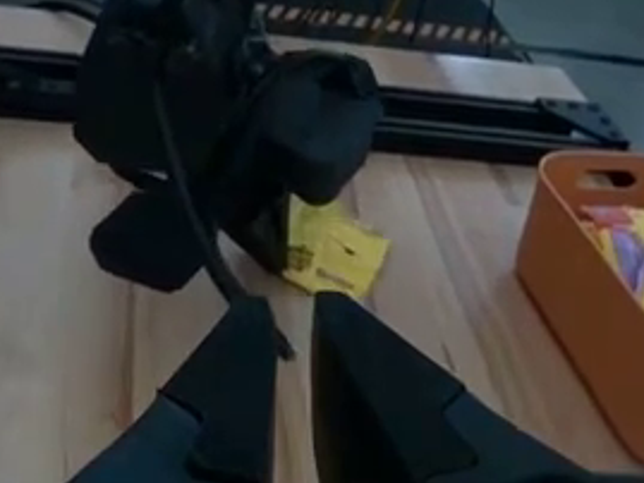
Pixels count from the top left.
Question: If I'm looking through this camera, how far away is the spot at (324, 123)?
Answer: about 0.378 metres

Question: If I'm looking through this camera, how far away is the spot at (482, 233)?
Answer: about 0.582 metres

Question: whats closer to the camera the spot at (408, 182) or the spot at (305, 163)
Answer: the spot at (305, 163)

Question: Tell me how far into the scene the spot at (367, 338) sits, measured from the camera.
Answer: about 0.092 metres

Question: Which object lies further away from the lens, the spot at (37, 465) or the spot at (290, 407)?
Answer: the spot at (290, 407)

